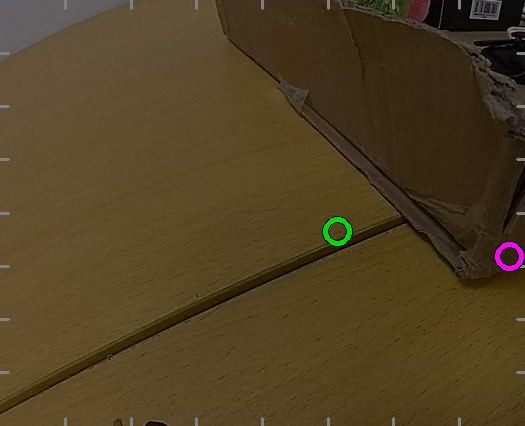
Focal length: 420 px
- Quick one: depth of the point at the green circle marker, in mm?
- 165 mm.
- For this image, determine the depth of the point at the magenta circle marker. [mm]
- 128 mm.
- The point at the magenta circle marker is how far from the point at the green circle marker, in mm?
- 67 mm.
